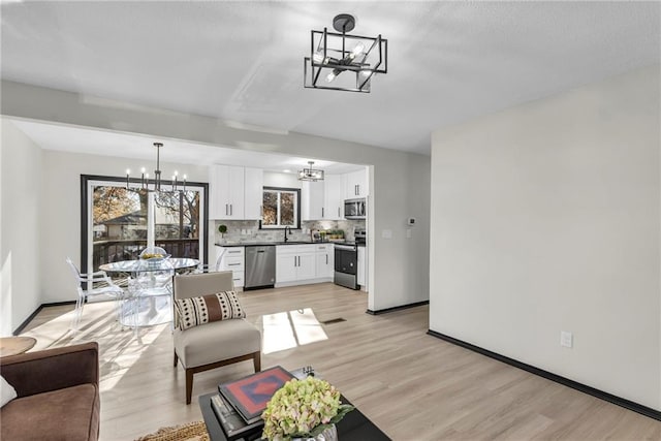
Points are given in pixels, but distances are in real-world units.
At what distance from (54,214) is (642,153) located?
733 cm

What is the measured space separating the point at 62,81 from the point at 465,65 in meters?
3.09

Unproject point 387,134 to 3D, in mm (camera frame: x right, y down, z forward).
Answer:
(732, -1095, 4215)

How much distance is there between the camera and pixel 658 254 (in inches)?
91.8

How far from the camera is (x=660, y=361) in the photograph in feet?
7.61

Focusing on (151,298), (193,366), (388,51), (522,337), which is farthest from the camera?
(151,298)

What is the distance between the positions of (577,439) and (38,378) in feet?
10.7

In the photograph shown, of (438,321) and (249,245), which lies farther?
(249,245)

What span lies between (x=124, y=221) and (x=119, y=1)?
17.1 feet

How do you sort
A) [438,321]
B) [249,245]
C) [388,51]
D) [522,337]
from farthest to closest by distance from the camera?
1. [249,245]
2. [438,321]
3. [522,337]
4. [388,51]

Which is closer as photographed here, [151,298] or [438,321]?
[438,321]

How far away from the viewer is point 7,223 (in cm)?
363

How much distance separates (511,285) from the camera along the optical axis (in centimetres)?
322

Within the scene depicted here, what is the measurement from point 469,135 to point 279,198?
475 centimetres

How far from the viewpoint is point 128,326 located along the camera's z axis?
427 centimetres

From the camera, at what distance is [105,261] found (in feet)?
19.3

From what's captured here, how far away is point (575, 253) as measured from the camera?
109 inches

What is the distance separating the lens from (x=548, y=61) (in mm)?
2316

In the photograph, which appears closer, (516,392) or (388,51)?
(388,51)

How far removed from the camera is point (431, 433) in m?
2.15

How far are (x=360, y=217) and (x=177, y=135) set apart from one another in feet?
14.3

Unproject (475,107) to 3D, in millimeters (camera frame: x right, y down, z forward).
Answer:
(1435, -1114, 3264)

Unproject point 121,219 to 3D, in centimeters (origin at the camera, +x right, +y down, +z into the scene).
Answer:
(-380, -2, 600)
